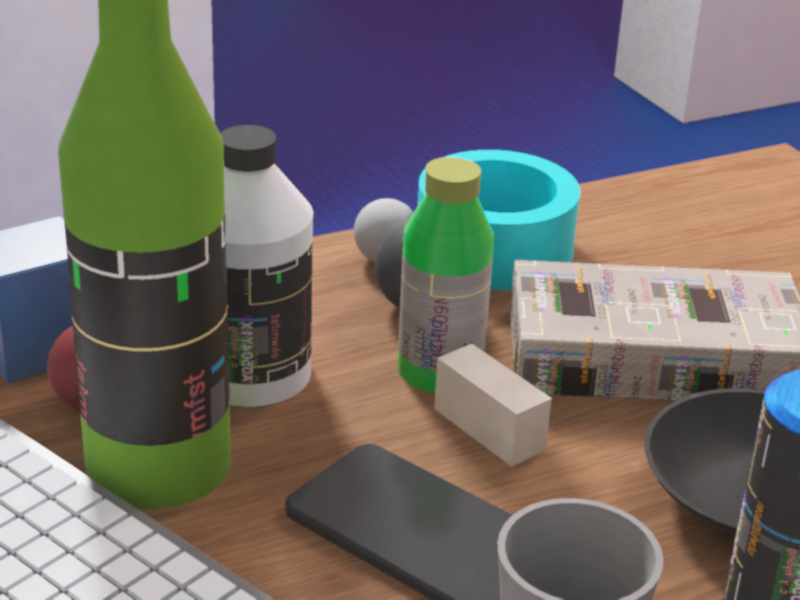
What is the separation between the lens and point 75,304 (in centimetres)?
72.5

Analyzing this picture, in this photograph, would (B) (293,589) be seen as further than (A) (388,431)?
No

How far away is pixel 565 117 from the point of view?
265.6cm

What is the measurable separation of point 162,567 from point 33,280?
0.207 meters

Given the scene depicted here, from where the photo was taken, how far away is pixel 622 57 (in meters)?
2.777

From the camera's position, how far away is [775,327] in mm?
870

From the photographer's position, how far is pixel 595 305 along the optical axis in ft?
2.895

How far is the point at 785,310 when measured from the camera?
0.886 metres

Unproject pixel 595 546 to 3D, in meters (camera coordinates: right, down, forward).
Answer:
(0.084, 0.106, 0.652)

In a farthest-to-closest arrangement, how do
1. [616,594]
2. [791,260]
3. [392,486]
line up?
[791,260] > [392,486] > [616,594]

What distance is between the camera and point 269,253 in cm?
79.8

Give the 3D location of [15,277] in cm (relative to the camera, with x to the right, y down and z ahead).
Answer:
(-21.0, -1.2, 82.5)

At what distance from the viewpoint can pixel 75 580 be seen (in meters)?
0.697

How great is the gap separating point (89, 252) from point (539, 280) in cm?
30.8

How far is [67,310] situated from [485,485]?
0.257m

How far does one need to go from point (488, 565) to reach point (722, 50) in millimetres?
2024

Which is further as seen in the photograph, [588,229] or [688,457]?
[588,229]
